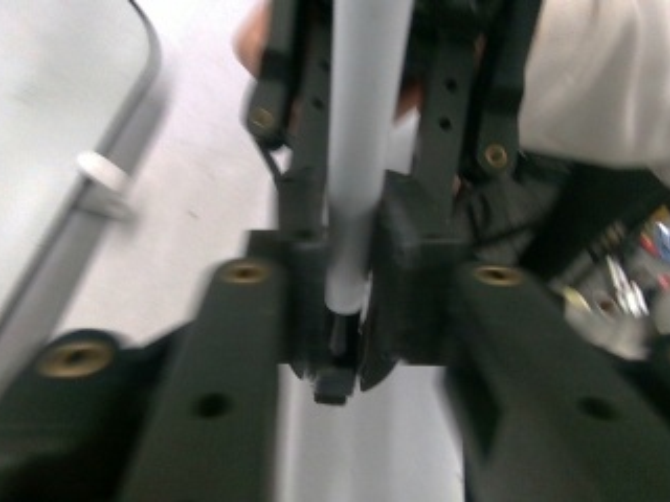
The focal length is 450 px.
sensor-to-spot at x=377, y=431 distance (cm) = 20.9
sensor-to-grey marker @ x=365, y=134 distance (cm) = 8.6
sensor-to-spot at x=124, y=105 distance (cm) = 22.5
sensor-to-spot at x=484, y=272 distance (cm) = 7.9
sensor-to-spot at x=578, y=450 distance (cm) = 4.4
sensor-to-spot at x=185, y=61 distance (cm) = 30.4
